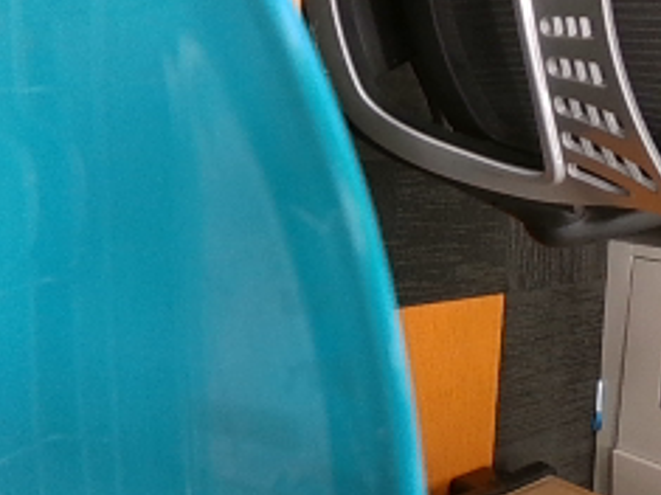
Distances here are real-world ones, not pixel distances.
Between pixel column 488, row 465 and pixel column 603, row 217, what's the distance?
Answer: 37.3 inches
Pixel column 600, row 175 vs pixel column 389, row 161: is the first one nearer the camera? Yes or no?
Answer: Yes
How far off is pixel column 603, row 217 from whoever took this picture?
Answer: 36.3 inches
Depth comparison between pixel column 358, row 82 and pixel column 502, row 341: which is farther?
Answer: Pixel column 502, row 341
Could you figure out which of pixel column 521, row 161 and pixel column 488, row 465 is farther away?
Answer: Pixel column 488, row 465
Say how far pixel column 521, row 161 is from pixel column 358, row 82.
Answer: 7.4 inches
